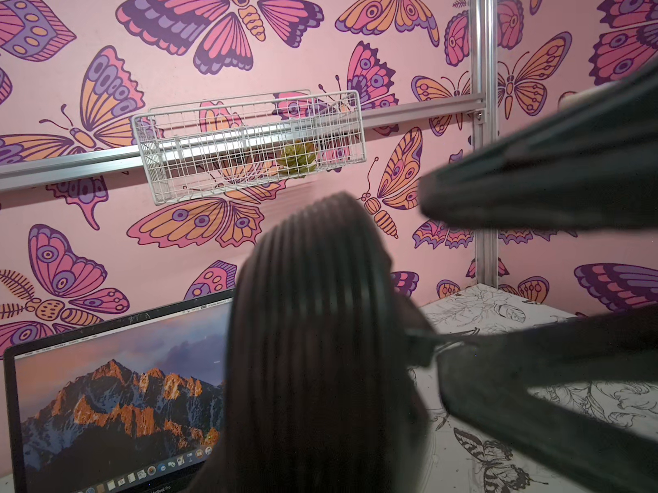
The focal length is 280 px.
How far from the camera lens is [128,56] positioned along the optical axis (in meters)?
0.38

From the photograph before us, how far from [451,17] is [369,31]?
0.20 metres

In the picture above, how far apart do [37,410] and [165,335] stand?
0.16 m

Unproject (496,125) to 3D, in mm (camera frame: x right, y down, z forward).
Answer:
(370, -256, 661)

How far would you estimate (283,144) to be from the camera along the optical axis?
47.3 cm

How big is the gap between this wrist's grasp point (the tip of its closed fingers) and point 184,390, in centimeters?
32.2

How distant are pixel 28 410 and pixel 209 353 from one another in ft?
0.69

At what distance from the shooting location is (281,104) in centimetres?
49.3

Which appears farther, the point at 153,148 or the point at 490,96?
the point at 490,96

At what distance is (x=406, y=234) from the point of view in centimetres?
65.2

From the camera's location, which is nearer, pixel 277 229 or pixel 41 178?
pixel 277 229

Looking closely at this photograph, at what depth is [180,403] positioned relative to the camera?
33.4 cm

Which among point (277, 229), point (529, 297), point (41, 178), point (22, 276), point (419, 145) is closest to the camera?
point (277, 229)

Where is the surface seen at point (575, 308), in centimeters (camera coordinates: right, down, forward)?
(49.5, 11.7, 62.2)

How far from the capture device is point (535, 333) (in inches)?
2.60

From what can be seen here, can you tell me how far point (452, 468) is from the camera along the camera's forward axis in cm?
32.9

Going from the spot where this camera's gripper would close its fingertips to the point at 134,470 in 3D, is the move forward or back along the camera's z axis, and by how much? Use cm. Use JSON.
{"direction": "back", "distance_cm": 2.1}

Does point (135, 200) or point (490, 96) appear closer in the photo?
point (135, 200)

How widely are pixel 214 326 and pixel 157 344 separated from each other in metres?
0.07

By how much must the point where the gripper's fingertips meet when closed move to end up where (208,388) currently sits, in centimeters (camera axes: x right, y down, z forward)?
(-14.6, 12.3, 24.9)

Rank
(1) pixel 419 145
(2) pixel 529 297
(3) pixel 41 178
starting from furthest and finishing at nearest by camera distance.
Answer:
(2) pixel 529 297
(1) pixel 419 145
(3) pixel 41 178

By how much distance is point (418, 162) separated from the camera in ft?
2.08

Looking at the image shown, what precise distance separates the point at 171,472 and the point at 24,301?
32.3 cm

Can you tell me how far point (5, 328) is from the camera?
1.189ft

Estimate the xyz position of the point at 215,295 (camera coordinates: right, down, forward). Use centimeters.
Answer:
(-15.5, 6.2, 36.3)

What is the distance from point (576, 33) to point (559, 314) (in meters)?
0.46

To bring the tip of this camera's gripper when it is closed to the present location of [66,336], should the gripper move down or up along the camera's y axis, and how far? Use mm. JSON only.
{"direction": "down", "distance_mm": 56}
